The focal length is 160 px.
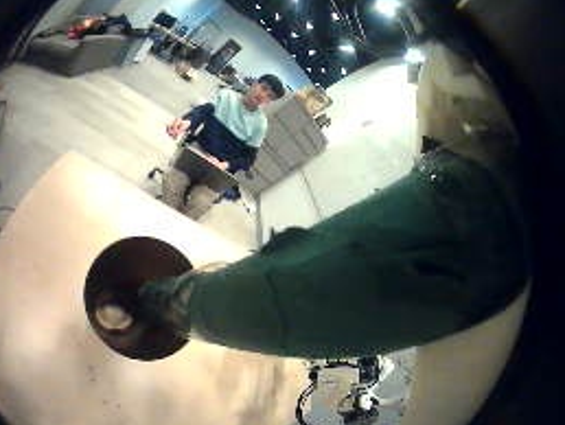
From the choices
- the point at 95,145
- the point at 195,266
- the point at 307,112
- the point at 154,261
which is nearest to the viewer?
the point at 154,261

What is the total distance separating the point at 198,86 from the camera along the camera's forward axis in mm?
3190

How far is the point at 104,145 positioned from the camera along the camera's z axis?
76.9cm

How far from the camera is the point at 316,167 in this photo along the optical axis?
2176 millimetres

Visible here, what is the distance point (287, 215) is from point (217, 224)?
854 mm

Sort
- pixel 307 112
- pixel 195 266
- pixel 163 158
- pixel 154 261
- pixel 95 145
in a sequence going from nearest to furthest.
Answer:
pixel 154 261 < pixel 195 266 < pixel 95 145 < pixel 163 158 < pixel 307 112

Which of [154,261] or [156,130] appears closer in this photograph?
[154,261]

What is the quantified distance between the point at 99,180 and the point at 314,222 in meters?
1.726

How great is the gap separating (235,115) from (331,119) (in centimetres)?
170.2

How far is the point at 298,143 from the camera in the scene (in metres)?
2.132

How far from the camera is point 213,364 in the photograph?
0.946 ft

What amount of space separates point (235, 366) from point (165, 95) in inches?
130.86

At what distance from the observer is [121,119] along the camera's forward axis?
3.308ft

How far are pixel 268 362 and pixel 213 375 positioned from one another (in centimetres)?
25.7

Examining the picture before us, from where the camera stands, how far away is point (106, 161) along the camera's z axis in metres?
0.759

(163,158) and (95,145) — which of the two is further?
(163,158)

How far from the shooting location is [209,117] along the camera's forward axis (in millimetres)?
945

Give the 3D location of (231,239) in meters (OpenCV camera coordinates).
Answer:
(-0.535, 0.287, 1.654)

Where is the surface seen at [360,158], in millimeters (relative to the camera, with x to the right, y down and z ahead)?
(887, -603, 1804)

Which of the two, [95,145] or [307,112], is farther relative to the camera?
[307,112]

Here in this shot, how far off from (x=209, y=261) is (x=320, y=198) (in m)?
1.591

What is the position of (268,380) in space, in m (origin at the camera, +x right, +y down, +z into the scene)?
(-0.003, 0.593, 0.406)

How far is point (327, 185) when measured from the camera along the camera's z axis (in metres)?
1.913
